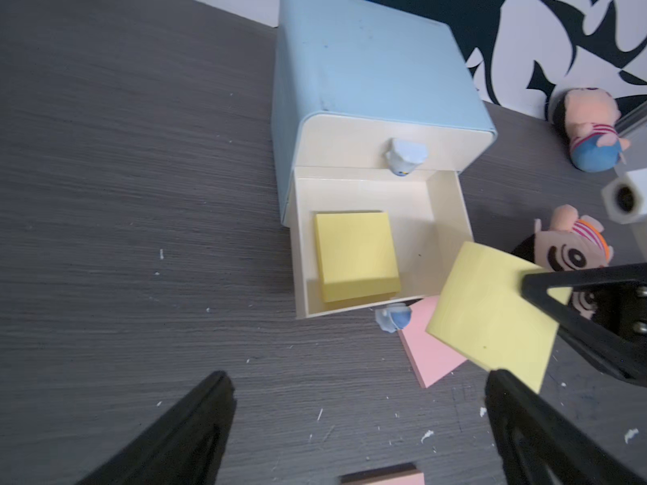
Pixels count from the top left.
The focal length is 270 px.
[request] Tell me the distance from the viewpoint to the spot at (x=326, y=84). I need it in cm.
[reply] Approximately 18.1 cm
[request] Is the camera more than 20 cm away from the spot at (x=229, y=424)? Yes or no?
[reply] No
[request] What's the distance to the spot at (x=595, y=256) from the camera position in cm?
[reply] Approximately 29.0 cm
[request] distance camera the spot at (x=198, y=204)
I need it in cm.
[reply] Approximately 30.4 cm
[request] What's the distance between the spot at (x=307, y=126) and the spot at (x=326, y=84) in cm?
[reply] Approximately 3.0 cm
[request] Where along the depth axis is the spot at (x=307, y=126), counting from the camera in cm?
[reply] Approximately 18.1 cm
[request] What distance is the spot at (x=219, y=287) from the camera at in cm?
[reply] Approximately 27.7 cm
